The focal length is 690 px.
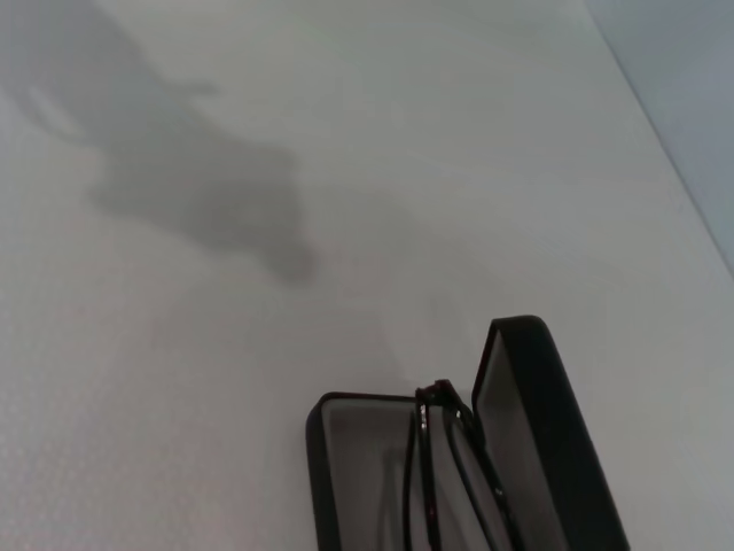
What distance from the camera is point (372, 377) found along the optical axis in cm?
29.8

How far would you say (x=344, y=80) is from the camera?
410mm

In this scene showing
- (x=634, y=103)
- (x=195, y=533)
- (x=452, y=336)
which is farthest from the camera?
(x=634, y=103)

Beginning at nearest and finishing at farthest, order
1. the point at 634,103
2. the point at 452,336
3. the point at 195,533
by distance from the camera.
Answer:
the point at 195,533, the point at 452,336, the point at 634,103

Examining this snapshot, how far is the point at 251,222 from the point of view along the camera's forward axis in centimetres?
31.6

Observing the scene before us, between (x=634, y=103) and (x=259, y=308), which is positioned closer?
(x=259, y=308)

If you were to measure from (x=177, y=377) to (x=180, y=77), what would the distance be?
165 mm

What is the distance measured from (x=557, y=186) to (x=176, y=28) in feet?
0.814

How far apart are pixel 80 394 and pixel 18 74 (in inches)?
6.04

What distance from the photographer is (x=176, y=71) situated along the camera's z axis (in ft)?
1.145

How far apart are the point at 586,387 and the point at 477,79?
9.21 inches

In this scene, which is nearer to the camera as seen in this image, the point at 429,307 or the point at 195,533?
the point at 195,533

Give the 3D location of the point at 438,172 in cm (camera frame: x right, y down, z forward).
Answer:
(3.7, -6.0, 40.1)

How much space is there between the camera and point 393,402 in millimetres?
288

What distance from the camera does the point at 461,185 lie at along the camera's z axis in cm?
40.4

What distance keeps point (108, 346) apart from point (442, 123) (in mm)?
256

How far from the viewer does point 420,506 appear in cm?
26.9

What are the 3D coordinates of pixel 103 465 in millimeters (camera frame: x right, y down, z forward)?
(-88, 61, 228)

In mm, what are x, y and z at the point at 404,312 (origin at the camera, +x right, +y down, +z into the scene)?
(14, 17, 327)

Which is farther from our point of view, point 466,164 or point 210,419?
point 466,164

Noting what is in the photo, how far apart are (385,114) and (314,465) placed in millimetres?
229

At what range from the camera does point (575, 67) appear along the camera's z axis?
56.5 cm

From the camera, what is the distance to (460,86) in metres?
0.466
